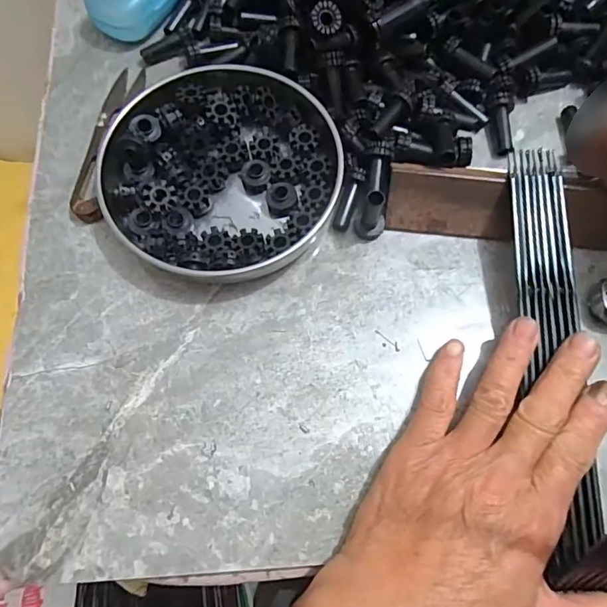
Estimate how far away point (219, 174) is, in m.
0.285
